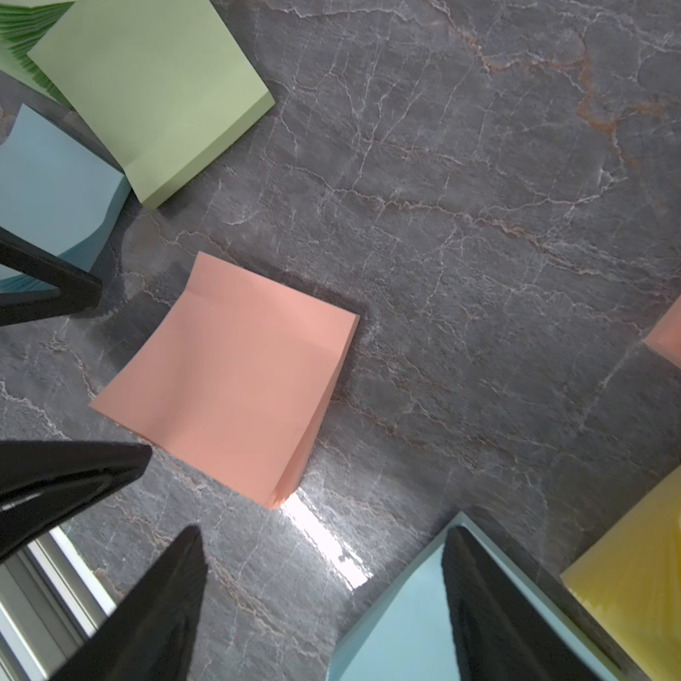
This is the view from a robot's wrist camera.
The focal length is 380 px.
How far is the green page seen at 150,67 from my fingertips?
19.8 centimetres.
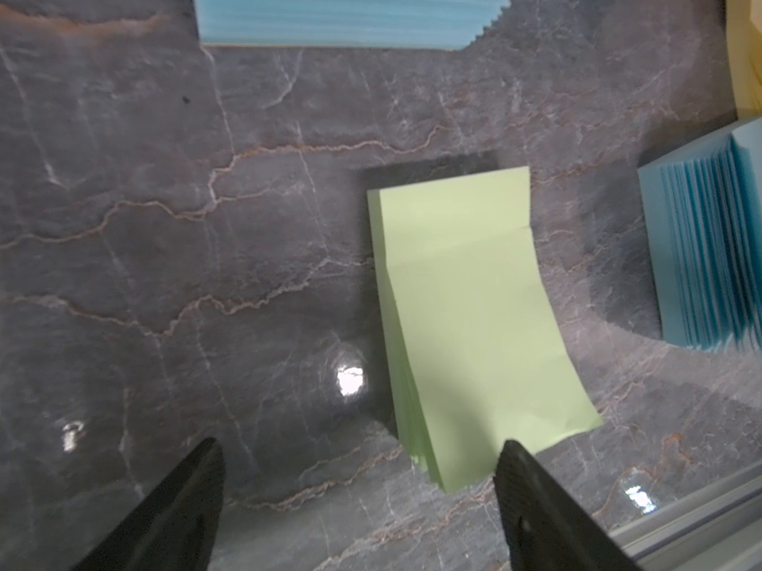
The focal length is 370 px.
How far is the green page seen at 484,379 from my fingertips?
4.1 centimetres.
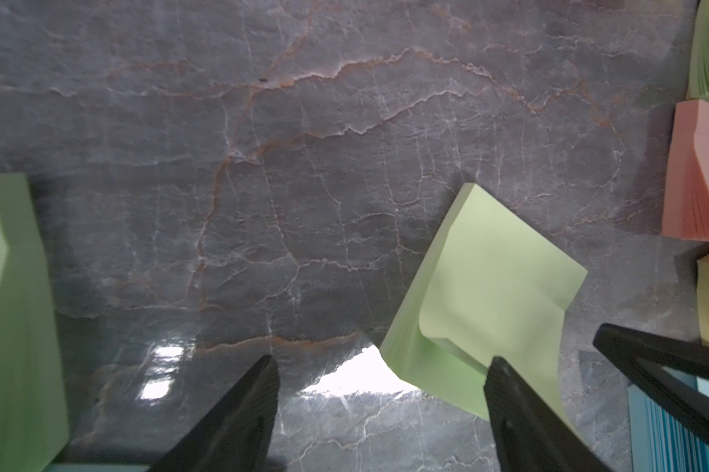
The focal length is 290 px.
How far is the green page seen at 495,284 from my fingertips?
6.2 centimetres.
